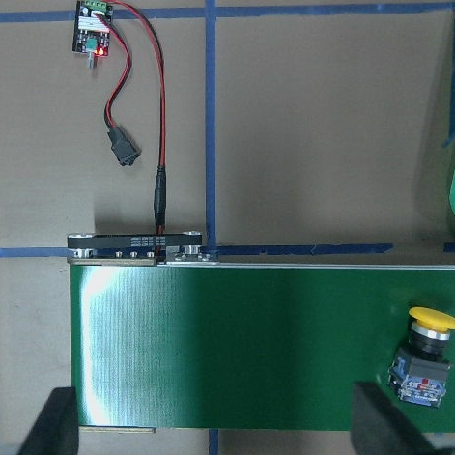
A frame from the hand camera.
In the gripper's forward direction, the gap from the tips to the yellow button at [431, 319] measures 8.5 in.
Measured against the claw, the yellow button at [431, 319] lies right.
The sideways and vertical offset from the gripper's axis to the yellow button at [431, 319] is 7.9 in right and 1.5 in down.
